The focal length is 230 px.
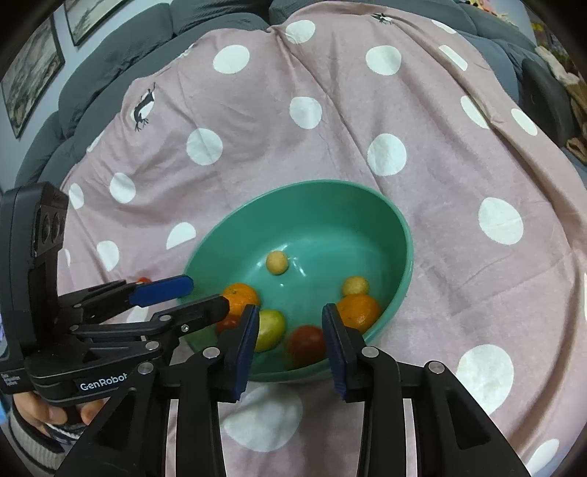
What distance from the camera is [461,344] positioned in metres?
0.152

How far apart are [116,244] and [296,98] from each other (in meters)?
0.484

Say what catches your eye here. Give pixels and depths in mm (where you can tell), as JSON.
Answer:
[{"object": "tomato", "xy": [306, 345], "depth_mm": 153}, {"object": "green bowl", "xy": [403, 235], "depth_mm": 147}, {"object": "grey sofa", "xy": [121, 55]}, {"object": "yellow-green fruit", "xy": [270, 328], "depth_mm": 189}]

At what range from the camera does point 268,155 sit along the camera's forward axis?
1.265ft

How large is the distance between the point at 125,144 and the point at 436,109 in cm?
56.1

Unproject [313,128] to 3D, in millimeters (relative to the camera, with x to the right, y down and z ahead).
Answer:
(40, -227, 372)

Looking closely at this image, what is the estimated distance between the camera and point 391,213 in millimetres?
171

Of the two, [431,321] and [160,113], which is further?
[160,113]

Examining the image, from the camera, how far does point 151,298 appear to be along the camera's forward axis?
6.11 inches

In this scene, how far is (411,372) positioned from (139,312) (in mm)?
419

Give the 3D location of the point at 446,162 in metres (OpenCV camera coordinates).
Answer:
(0.215, -0.124, 0.243)

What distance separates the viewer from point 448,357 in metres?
0.150

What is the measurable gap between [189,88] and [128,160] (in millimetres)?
182

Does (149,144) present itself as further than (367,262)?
Yes

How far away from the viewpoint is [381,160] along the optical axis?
11.91 inches

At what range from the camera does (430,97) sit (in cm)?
23.8

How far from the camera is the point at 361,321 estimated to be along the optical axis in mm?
154

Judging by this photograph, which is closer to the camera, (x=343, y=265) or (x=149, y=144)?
(x=343, y=265)
